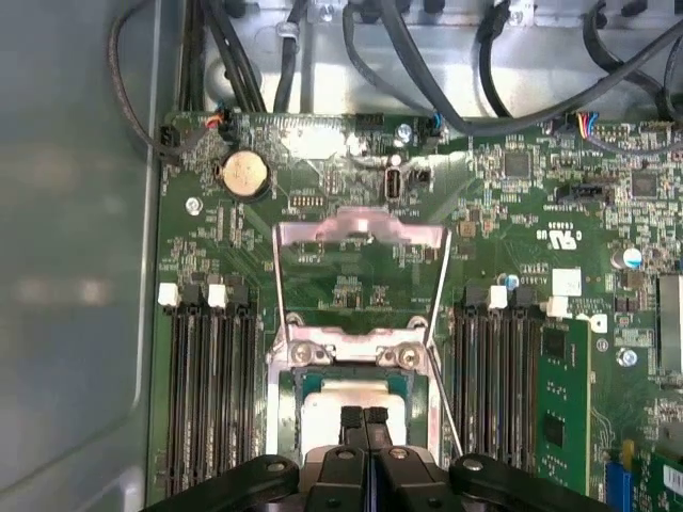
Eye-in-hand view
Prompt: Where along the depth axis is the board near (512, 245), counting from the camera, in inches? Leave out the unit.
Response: 7.5

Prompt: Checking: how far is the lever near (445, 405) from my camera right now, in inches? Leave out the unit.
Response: 7.2

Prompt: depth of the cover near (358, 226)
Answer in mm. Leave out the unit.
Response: 189

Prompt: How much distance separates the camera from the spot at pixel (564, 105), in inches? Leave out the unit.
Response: 7.2

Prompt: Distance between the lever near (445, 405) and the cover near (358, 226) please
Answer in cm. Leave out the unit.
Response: 8.7

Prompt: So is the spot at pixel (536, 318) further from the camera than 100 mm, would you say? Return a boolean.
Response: True

